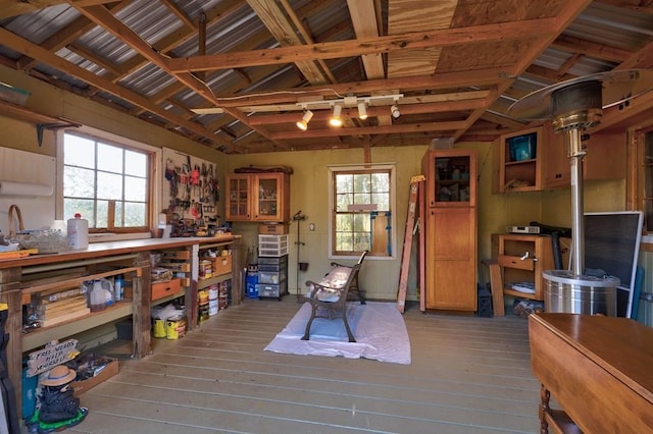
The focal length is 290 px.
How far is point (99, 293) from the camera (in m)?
2.336
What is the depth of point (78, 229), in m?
2.232
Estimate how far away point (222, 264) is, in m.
3.867
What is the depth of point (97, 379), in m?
2.145
